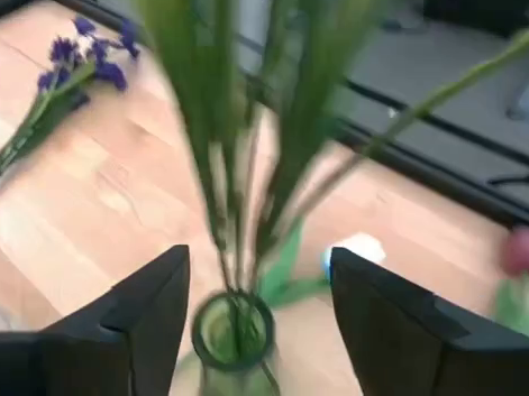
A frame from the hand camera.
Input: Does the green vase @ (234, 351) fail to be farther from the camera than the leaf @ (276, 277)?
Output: yes
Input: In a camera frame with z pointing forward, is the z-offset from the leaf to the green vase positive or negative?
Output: negative
